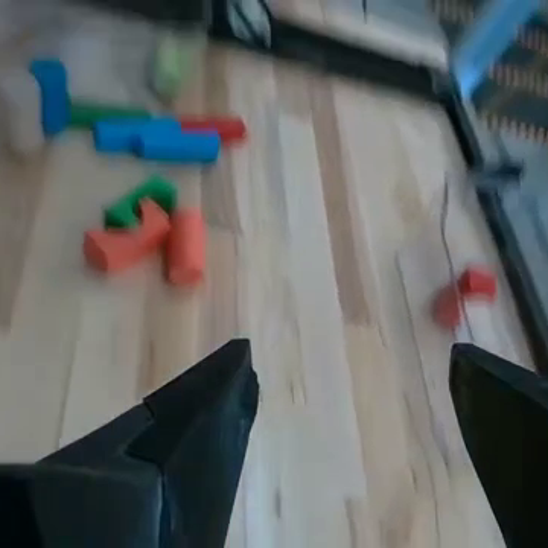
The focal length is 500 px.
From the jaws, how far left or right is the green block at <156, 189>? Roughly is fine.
Maybe 14 cm to the left.
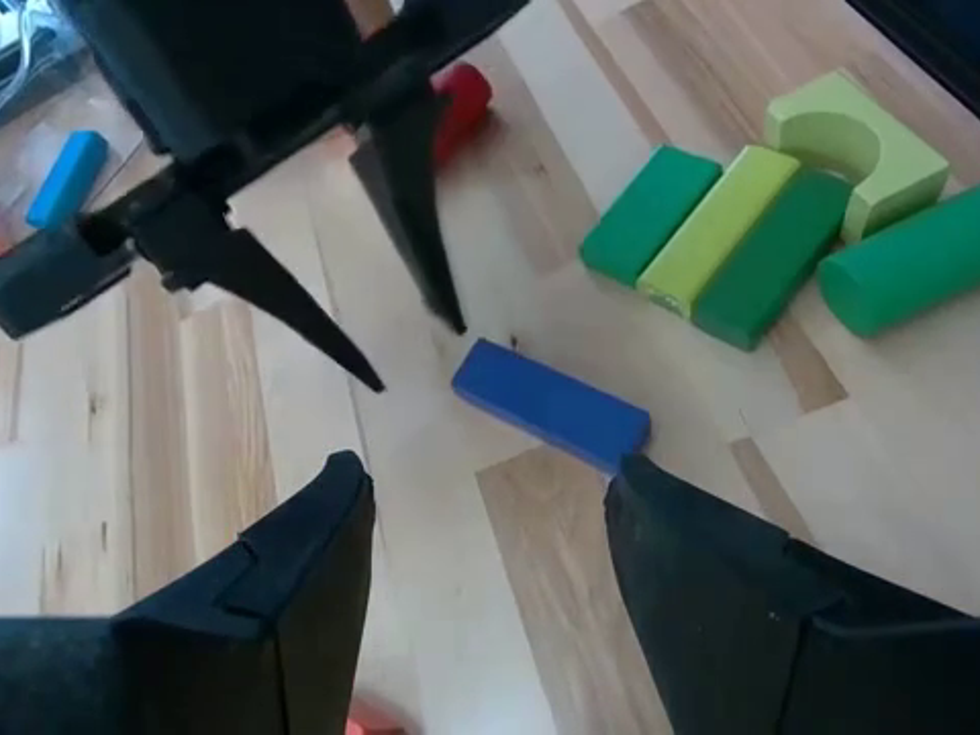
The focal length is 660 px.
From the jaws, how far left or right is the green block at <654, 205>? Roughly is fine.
Maybe 8 cm to the right.
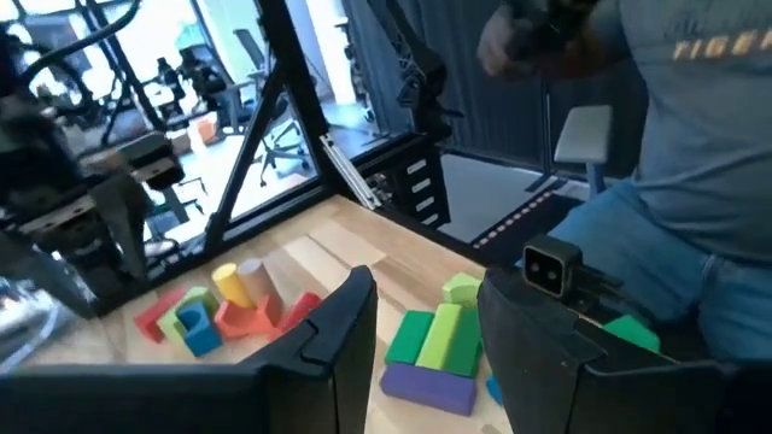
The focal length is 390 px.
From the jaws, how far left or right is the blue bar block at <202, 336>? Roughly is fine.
Maybe 21 cm to the left.
